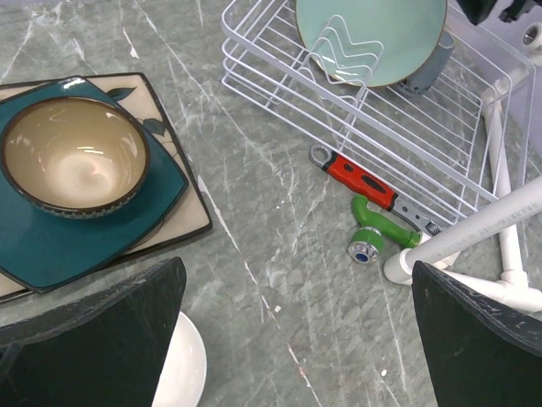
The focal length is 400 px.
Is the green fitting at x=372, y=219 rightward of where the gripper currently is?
yes

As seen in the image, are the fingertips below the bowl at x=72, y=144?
yes

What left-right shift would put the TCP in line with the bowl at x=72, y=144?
left: 21.8 cm

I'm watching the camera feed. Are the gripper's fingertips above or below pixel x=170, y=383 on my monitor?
above

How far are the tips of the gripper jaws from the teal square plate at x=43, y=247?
about 29.6 cm

